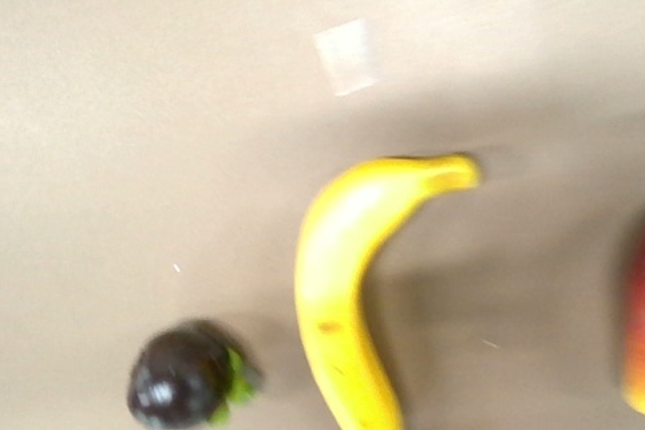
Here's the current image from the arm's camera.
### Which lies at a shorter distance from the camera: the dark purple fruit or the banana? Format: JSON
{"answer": "banana"}

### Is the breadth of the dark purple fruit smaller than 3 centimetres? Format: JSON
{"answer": false}

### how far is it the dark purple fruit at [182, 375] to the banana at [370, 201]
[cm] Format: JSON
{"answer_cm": 14.7}

